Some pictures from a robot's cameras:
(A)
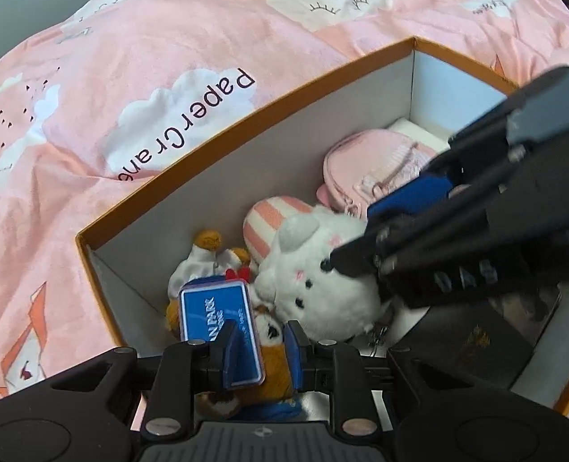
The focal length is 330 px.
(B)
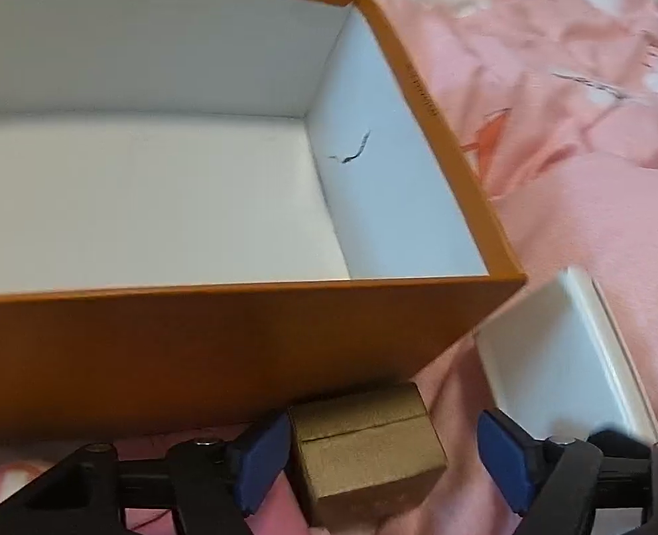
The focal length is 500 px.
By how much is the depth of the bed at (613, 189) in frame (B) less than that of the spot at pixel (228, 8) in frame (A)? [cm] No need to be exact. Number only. 4
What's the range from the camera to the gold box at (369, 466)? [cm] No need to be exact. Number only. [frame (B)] 17
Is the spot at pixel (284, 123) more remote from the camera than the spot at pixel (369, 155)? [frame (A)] No
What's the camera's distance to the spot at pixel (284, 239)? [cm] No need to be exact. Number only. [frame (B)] 26
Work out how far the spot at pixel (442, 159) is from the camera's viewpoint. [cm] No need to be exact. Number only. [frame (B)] 20
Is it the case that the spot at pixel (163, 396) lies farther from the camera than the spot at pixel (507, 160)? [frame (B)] No
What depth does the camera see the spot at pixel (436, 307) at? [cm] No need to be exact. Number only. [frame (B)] 16
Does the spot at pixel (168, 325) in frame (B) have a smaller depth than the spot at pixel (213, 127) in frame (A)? Yes
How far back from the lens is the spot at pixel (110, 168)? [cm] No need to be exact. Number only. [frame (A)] 28
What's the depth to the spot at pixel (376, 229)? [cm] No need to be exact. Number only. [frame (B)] 24
